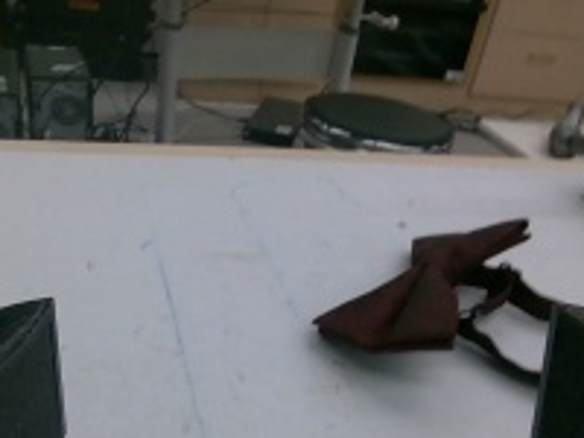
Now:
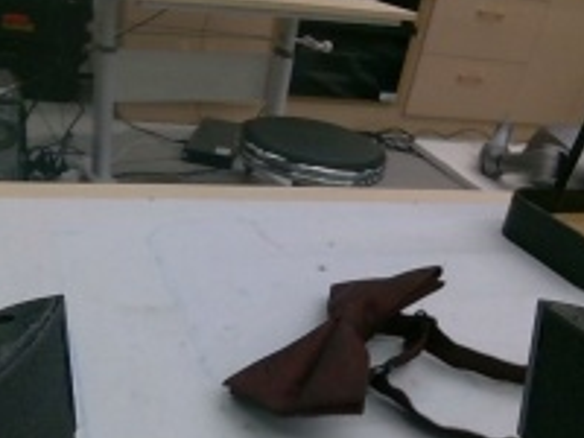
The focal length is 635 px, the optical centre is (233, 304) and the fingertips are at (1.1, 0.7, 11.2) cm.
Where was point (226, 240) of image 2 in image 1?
[306, 198]
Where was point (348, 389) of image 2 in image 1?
[439, 326]
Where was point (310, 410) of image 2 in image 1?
[401, 345]
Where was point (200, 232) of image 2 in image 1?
[280, 189]
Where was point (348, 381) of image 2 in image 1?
[439, 318]
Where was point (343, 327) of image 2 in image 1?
[431, 271]
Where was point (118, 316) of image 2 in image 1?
[207, 261]
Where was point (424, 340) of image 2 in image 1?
[509, 291]
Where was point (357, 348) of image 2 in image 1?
[446, 291]
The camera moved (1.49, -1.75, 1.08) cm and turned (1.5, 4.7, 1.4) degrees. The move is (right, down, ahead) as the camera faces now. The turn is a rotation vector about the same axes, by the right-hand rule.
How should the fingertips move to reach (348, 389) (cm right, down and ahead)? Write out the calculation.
Same point in image 1: (439, 326)
Lens distortion: small
With the camera's turn undone = (439, 326) rotated by (-1.5, -4.7, -1.4) degrees = (384, 338)
Disparity in y = 338 − 389 = -51 px
Pixels from centre = 338 − 304 = 34 px
Depth = (focal length × move down − pixels from centre × move ahead) ÷ disparity = (635 × (-1.75) − 34 × 1.08) ÷ (-51) = (-1111.25 − 36.72) ÷ (-51) = -1147.97 ÷ (-51) = 22.5 cm
Right of the camera = (x − centre x) × depth ÷ focal length = (348 − 233) × 22.5 ÷ 635 = 4.1 cm
Down from the camera = (y − centre y) × depth ÷ focal length = (389 − 304) × 22.5 ÷ 635 = 3.0 cm
From the fingertips = (right, down, depth) − fingertips = (4.1, 3.0, 22.5) − (1.1, 0.7, 11.2) = (3.0, 2.3, 11.3) cm
Between the fingers? no
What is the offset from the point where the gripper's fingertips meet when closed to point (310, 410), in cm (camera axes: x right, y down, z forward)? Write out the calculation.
Same point in image 1: (401, 345)
Lens distortion: small
With the camera's turn undone = (401, 345) rotated by (-1.5, -4.7, -1.4) degrees = (348, 357)
Disparity in y = 357 − 410 = -53 px
Pixels from centre = 357 − 304 = 53 px
Depth = (focal length × move down − pixels from centre × move ahead) ÷ disparity = (635 × (-1.75) − 53 × 1.08) ÷ (-53) = (-1111.25 − 57.24) ÷ (-53) = -1168.49 ÷ (-53) = 22.0 cm
Right of the camera = (x − centre x) × depth ÷ focal length = (310 − 233) × 22.0 ÷ 635 = 2.7 cm
Down from the camera = (y − centre y) × depth ÷ focal length = (410 − 304) × 22.0 ÷ 635 = 3.7 cm
From the fingertips = (right, down, depth) − fingertips = (2.7, 3.7, 22.0) − (1.1, 0.7, 11.2) = (1.6, 3.0, 10.8) cm
Between the fingers? no
